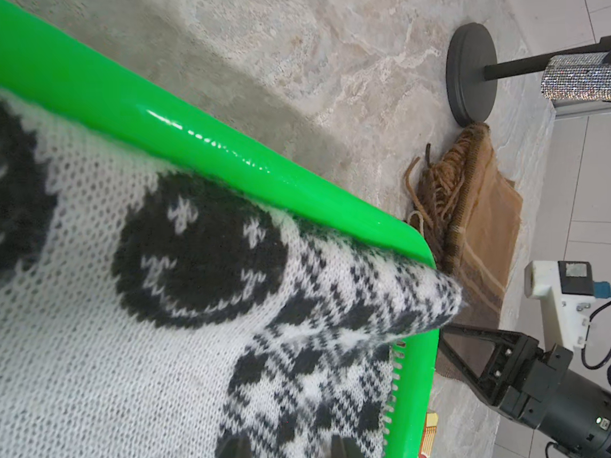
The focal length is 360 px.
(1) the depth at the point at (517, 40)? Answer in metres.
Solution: 0.557
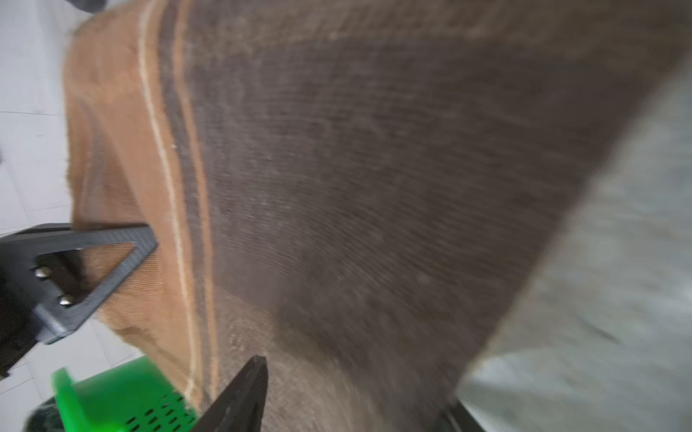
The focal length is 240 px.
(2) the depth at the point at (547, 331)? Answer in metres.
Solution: 0.064
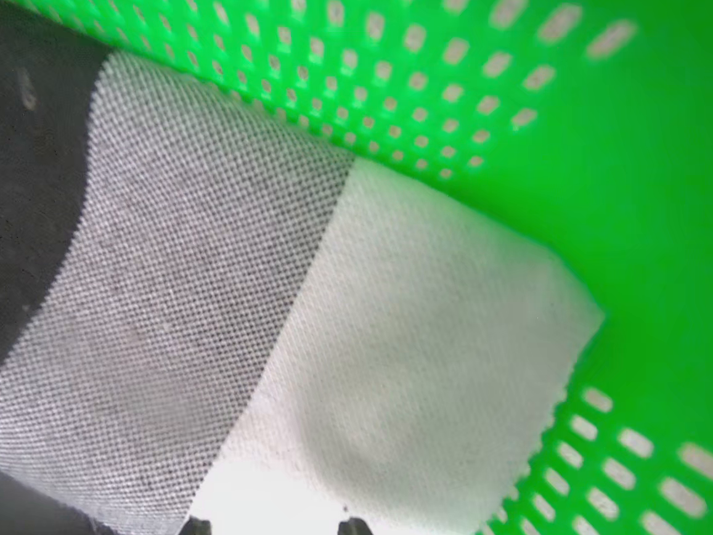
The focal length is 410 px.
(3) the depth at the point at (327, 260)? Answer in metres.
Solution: 0.120
